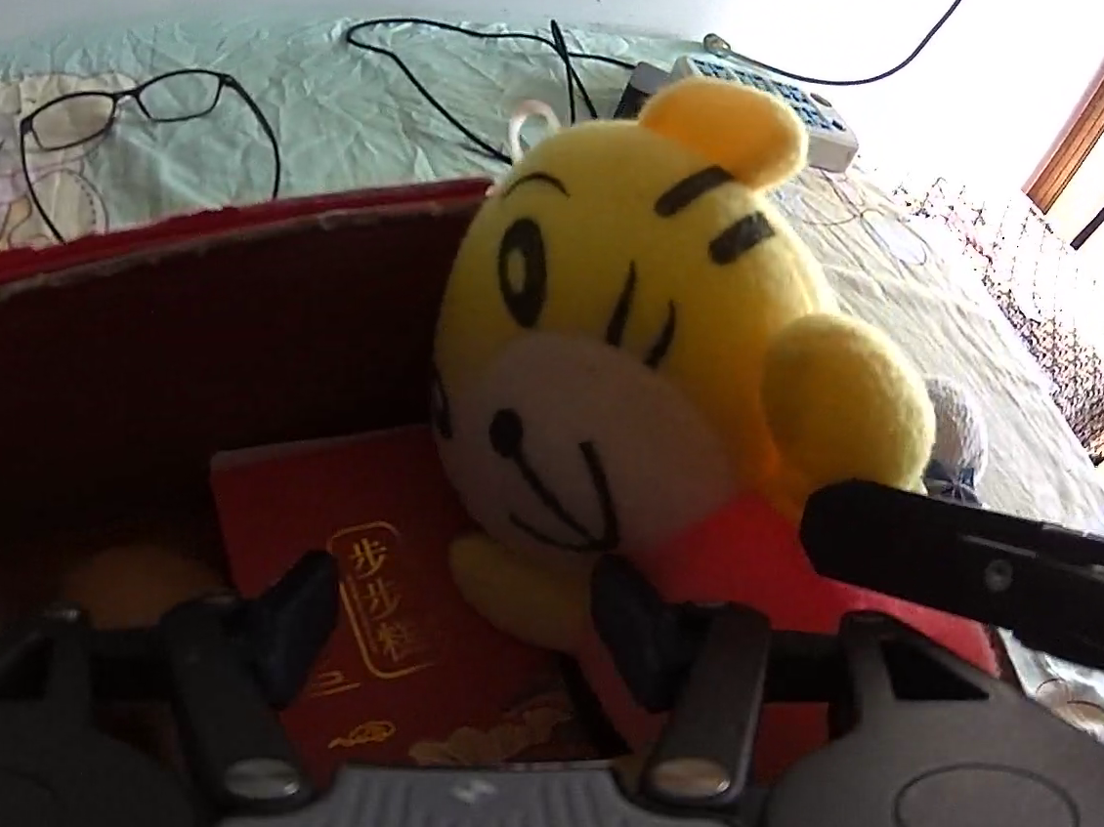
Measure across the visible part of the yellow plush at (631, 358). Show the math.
Real size ≈ 7.9 cm
Endpoints: (534, 149), (707, 520)
Size in the image = sqrt((707 - 534)^2 + (520 - 149)^2) = 409 px
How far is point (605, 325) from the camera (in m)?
0.129
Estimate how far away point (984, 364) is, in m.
0.439
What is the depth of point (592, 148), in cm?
13.0
